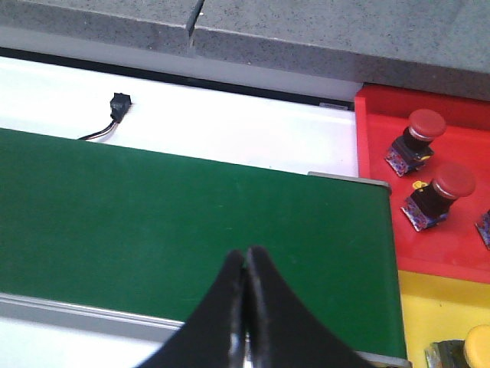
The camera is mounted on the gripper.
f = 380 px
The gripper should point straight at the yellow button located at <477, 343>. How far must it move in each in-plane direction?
right 6.3 inches, down 5.2 inches
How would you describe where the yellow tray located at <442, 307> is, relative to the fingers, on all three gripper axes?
right 7.2 inches, down 6.7 inches, forward 7.6 inches
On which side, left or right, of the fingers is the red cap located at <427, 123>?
right
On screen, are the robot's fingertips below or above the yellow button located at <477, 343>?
above
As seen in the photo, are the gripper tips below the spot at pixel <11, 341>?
no
